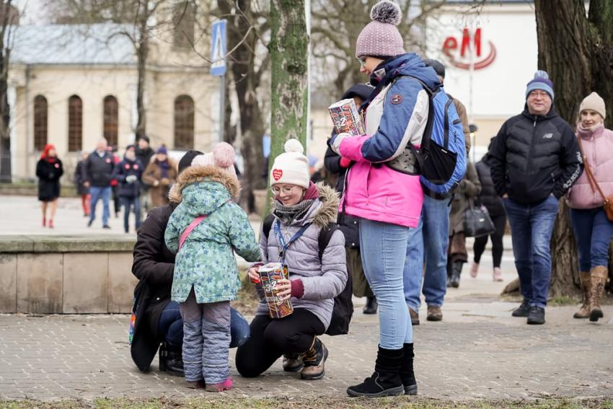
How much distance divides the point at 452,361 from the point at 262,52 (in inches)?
1784

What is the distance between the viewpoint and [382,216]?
9852 mm

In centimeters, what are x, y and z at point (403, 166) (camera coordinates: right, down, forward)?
(53, -20, 989)

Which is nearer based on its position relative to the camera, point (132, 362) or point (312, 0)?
point (132, 362)

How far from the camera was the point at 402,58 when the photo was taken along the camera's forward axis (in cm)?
999

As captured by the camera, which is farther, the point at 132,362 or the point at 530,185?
the point at 530,185

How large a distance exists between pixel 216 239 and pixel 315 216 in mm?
753

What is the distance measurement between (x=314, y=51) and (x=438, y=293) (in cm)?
3460

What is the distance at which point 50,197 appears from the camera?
38.6 metres

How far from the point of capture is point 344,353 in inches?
509

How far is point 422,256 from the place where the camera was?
15.1 meters

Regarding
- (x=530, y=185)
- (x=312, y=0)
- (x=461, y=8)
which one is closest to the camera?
(x=530, y=185)

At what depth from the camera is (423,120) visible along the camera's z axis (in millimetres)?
9852

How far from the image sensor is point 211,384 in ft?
34.3

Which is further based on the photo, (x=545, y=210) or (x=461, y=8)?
(x=461, y=8)

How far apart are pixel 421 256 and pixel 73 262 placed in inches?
117

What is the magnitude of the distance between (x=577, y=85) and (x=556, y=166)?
2.53m

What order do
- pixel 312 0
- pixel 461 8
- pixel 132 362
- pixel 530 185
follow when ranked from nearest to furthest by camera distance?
pixel 132 362
pixel 530 185
pixel 461 8
pixel 312 0

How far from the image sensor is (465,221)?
2089 cm

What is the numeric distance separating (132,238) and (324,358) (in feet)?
16.2

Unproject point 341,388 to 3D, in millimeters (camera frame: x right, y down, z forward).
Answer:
(208, 1092, 10753)

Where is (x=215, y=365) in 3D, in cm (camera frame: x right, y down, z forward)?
(-52, 93, 1047)

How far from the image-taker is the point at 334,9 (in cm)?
4842
